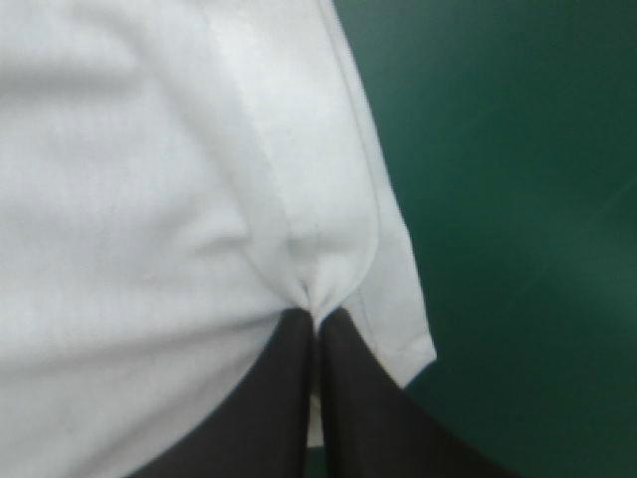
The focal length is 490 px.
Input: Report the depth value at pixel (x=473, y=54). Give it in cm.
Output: about 10.4 cm
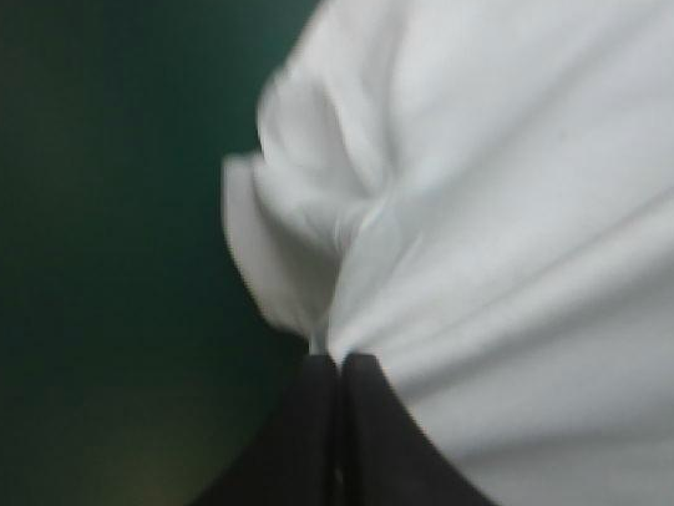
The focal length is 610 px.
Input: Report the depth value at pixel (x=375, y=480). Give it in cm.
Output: about 7.6 cm
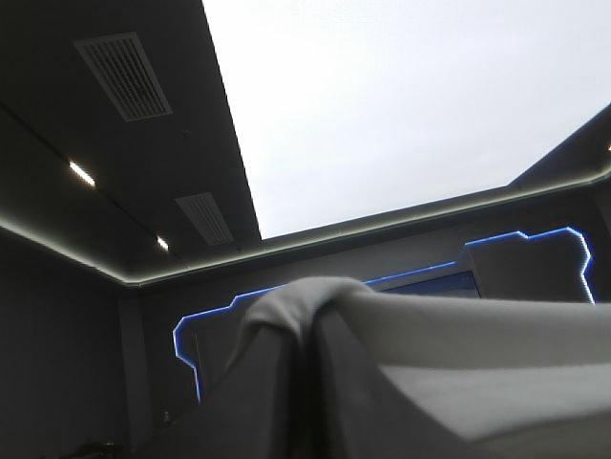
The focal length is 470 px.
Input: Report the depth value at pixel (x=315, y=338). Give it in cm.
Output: about 9.7 cm
